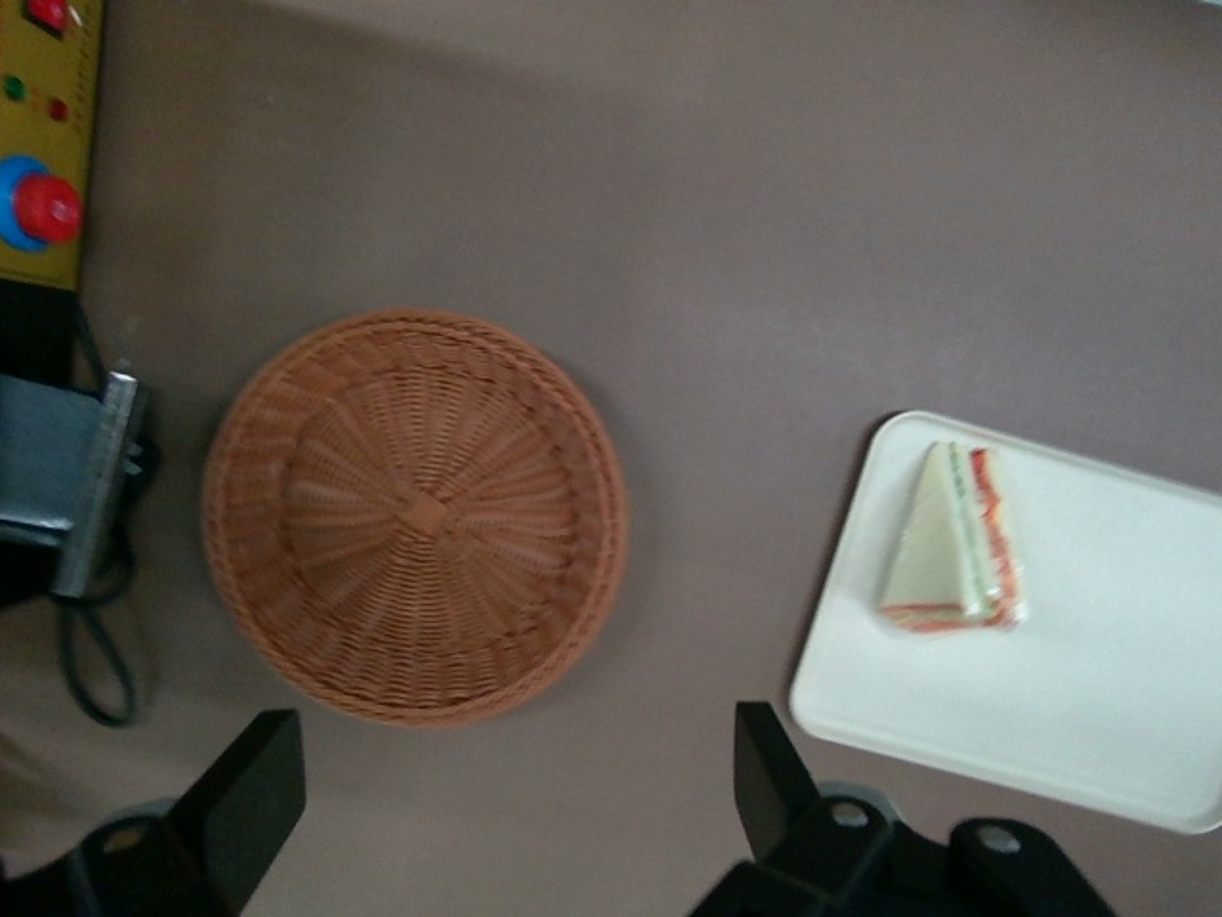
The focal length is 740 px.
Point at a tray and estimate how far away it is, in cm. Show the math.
Pixel: (1089, 707)
Edges: (999, 784), (1084, 459)
Span in pixels = √((1084 - 999)² + (784 - 459)²) = 336 px
Real span ≈ 26.7 cm
Distance from the camera = focal length · real span / span in pixels = 740 · 26.7 / 336 = 58.8 cm
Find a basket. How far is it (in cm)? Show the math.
Pixel: (417, 507)
Edges: (205, 517), (625, 517)
Span in pixels = 625 - 205 = 420 px
Real span ≈ 29.2 cm
Distance from the camera = focal length · real span / span in pixels = 740 · 29.2 / 420 = 51.4 cm
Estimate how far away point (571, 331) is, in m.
0.553
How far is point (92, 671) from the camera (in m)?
0.578
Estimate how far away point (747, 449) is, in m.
0.564
